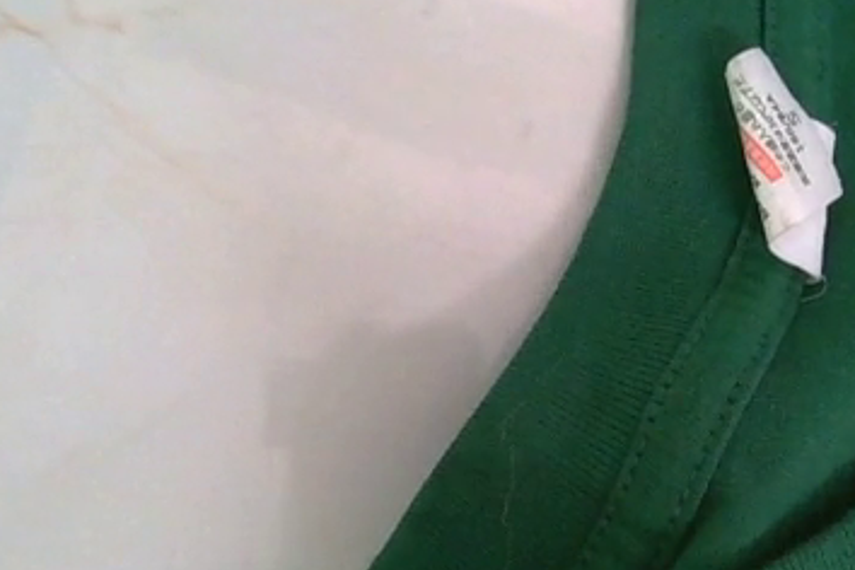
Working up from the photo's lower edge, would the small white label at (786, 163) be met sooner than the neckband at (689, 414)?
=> no
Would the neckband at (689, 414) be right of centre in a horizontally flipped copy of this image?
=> no
